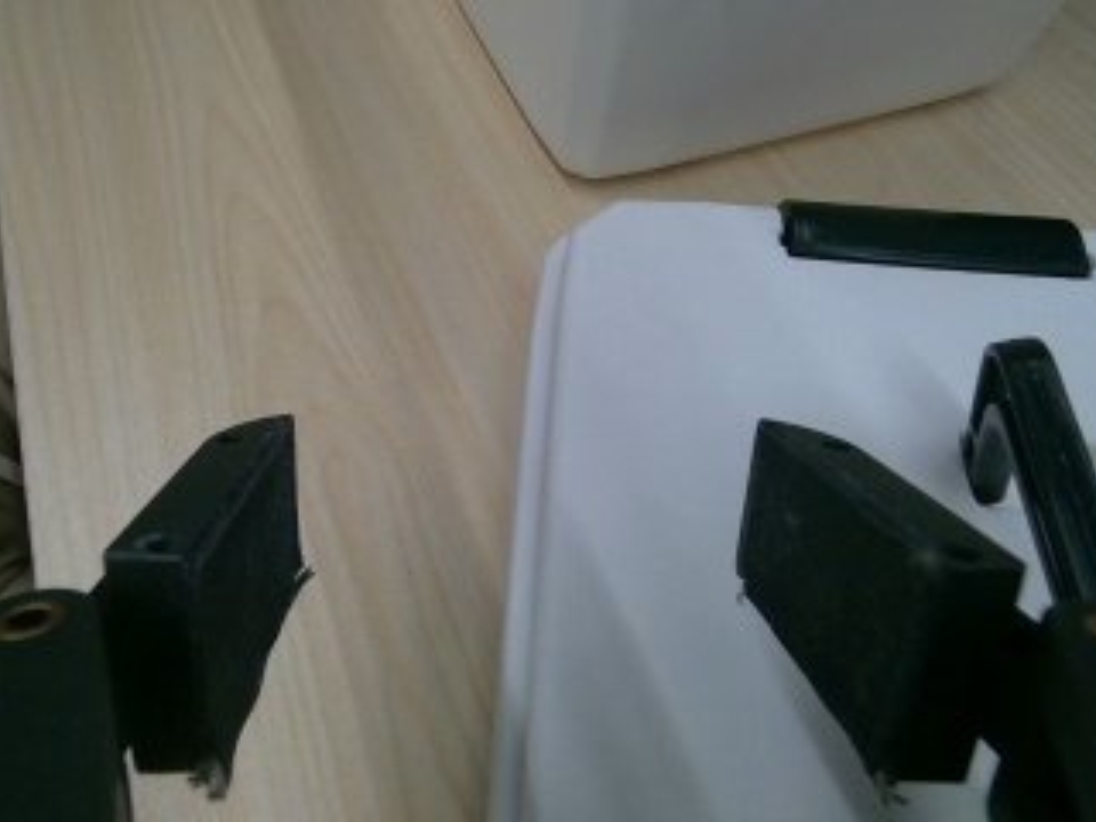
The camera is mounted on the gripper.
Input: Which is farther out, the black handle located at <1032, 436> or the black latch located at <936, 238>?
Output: The black latch.
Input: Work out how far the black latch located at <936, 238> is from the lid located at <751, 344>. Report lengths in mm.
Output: Around 57 millimetres.
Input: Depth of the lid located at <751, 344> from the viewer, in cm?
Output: Around 16.6 centimetres.
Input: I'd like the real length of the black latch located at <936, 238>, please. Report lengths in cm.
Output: Around 7.0 centimetres.
